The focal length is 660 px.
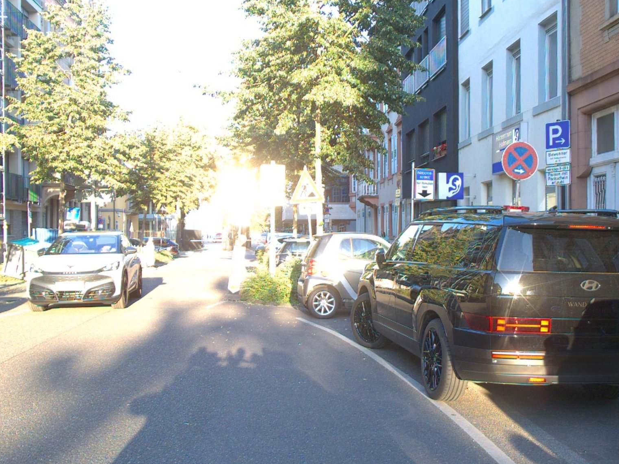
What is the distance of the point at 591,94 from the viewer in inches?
526

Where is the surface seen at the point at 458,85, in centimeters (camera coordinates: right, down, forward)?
(516, -483, 2258)

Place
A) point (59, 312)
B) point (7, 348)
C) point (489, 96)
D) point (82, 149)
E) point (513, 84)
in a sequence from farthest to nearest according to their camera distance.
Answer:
1. point (82, 149)
2. point (489, 96)
3. point (513, 84)
4. point (59, 312)
5. point (7, 348)

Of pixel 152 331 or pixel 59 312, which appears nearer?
pixel 152 331

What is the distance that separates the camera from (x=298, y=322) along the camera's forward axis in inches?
447

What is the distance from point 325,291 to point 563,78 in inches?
288

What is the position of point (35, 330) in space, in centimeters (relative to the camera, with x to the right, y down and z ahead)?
(-435, 149, 1049)

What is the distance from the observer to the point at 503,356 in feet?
17.2

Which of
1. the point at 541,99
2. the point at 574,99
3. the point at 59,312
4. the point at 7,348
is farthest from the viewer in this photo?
the point at 541,99

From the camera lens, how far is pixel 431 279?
6.49m

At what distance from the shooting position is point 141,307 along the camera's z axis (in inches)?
552

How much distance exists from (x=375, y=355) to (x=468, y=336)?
2872 millimetres

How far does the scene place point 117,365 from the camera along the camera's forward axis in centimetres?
758

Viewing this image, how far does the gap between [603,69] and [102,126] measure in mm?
18383

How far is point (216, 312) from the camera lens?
1303 cm

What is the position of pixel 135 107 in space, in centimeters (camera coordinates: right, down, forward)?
(-677, -461, 2558)

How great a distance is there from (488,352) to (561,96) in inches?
432

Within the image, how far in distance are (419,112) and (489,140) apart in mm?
8363

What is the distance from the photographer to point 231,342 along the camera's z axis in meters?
9.17

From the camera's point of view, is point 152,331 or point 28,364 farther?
point 152,331

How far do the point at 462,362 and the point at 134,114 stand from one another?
73.2ft

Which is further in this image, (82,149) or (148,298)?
(82,149)

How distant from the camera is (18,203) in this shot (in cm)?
3500
